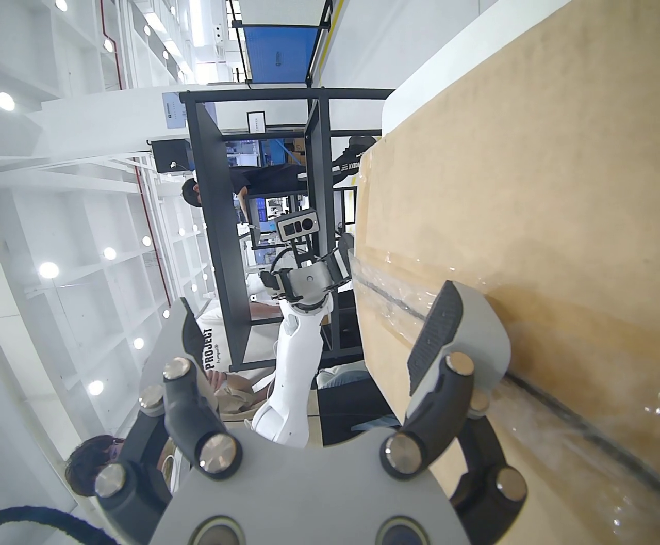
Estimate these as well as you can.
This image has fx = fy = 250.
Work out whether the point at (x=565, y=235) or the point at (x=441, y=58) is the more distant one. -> The point at (x=441, y=58).
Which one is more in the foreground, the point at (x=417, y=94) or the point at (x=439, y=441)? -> The point at (x=439, y=441).
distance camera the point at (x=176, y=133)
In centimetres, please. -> 299.1cm.
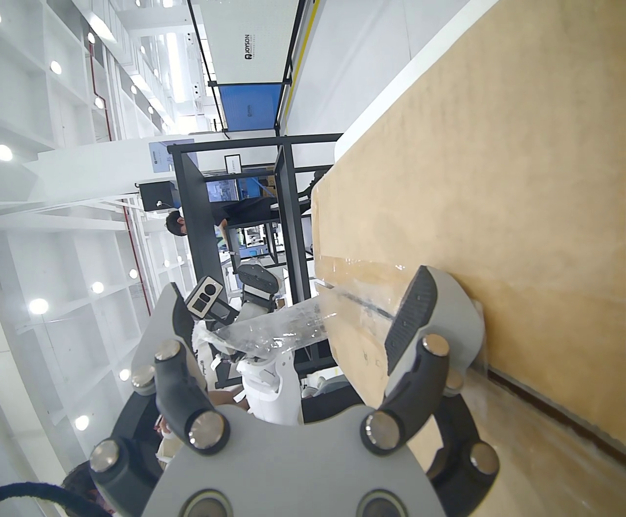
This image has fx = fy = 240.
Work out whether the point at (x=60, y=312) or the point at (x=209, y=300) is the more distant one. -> The point at (x=60, y=312).
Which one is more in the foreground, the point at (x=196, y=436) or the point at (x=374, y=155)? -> The point at (x=196, y=436).
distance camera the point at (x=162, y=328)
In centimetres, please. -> 8.8cm.
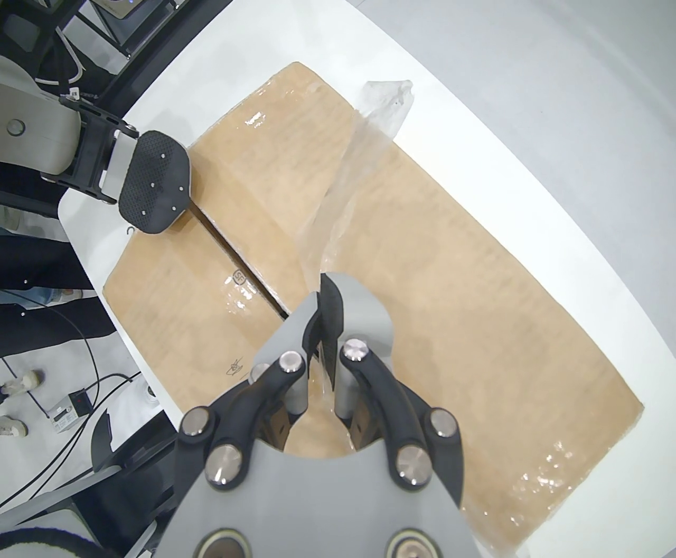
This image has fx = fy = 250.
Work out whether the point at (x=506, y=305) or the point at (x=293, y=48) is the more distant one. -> The point at (x=293, y=48).
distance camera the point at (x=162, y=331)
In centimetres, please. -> 19.3cm.
